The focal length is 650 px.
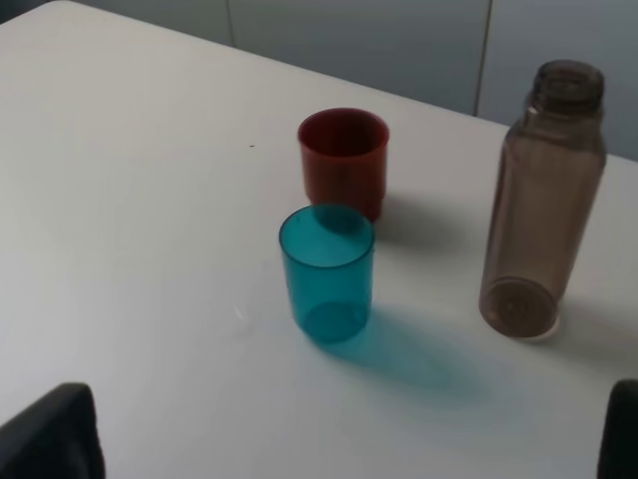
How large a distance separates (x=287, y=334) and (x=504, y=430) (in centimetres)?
15.3

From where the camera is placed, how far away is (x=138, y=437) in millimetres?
398

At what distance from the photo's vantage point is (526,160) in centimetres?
34.7

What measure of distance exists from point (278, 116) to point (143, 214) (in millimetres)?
179

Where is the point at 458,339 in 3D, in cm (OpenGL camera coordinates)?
(9.6, -6.9, -45.0)

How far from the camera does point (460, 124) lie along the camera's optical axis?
0.638m

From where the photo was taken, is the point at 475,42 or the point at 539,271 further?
the point at 475,42

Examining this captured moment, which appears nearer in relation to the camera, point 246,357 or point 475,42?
point 246,357

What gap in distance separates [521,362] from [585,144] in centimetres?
16.5

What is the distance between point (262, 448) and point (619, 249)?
1.033 ft

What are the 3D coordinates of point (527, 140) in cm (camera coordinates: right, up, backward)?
(11.0, 5.2, -34.3)

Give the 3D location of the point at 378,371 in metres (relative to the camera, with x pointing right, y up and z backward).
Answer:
(0.039, -0.087, -0.431)

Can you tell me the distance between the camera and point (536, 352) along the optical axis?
44.1 cm

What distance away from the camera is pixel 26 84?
2.350ft

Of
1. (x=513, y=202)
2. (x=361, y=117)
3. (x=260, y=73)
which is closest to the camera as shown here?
(x=513, y=202)

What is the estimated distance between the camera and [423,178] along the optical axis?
0.581 m

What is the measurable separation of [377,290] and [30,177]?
1.095 feet

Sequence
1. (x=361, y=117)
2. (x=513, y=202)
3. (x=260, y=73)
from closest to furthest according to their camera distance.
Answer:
(x=513, y=202), (x=361, y=117), (x=260, y=73)

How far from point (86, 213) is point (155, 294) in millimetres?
121

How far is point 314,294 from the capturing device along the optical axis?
1.349 ft

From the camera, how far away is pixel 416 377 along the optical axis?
1.401ft

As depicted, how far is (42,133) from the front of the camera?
645 millimetres

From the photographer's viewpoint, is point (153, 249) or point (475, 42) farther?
point (475, 42)
